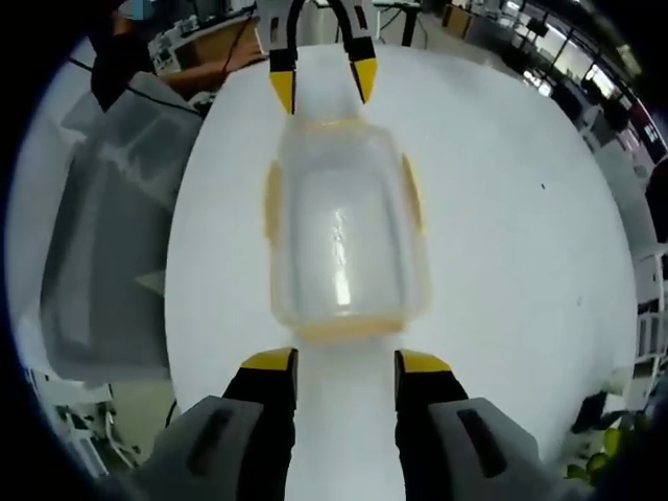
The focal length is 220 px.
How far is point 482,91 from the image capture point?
33.4 centimetres

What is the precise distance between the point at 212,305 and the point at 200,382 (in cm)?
9.3

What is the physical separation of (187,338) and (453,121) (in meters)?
0.484

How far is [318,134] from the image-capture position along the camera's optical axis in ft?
0.871

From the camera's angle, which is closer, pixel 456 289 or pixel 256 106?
pixel 456 289

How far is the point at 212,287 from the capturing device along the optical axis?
0.682 feet

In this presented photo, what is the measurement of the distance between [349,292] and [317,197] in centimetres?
10.8

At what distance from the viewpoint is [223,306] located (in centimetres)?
20.3

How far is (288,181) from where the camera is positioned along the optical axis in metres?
0.244

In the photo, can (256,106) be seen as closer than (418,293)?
No

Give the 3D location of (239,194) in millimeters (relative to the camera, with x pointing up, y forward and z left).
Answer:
(71, 240, 126)

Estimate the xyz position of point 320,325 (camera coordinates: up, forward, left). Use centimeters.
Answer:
(-6.7, 19.9, 2.1)

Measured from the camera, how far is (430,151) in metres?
0.260

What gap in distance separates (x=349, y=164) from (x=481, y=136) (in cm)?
24.2

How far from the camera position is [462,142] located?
0.269 metres

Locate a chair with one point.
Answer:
[104, 239]

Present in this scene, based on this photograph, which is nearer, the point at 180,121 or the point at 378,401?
the point at 378,401

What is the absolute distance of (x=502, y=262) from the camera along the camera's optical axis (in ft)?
0.710
